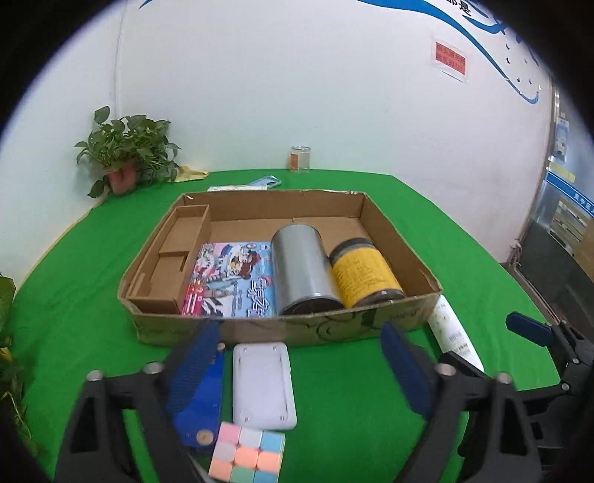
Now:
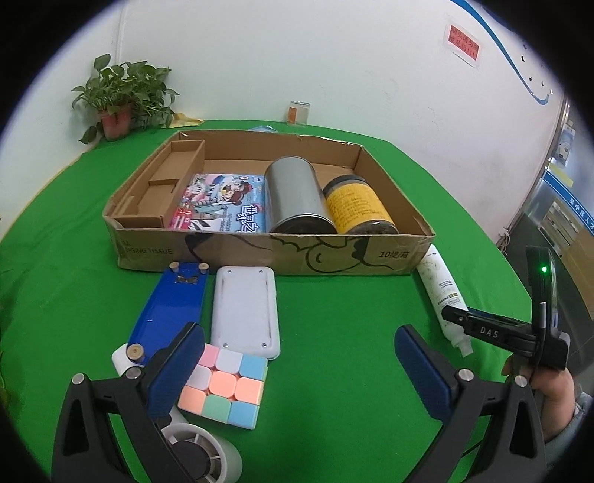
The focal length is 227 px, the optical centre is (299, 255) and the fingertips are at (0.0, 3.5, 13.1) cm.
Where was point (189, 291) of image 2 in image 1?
[209, 372]
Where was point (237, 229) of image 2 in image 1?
[248, 307]
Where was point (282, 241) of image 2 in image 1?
[293, 322]
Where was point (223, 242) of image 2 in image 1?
[236, 326]
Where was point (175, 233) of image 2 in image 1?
[190, 319]
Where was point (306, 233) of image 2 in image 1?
[315, 312]
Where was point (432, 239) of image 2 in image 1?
[440, 293]
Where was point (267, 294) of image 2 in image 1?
[281, 371]
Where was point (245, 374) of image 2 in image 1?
[266, 448]
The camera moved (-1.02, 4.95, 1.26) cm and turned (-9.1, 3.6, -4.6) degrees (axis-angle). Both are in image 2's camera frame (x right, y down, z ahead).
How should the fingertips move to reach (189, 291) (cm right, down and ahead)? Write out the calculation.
Match in image 1: (209, 372)
Lens distortion: too large to triangulate
Estimated depth ~ 21.6 cm
Right of the camera ~ -11.4 cm
Down from the camera ~ 3.8 cm
Offset = (right, down, depth) - fingertips = (-11.4, 3.8, 21.6) - (0.0, 3.5, 13.1) = (-11.4, 0.3, 8.5) cm
Between the fingers? no
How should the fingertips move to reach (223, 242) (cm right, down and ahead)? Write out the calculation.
Match in image 1: (236, 326)
Lens distortion: too large to triangulate
Estimated depth ~ 23.5 cm
Right of the camera ~ -8.1 cm
Down from the camera ~ -1.4 cm
Offset = (right, down, depth) - fingertips = (-8.1, -1.4, 23.5) - (0.0, 3.5, 13.1) = (-8.1, -4.9, 10.4) cm
Between the fingers? no
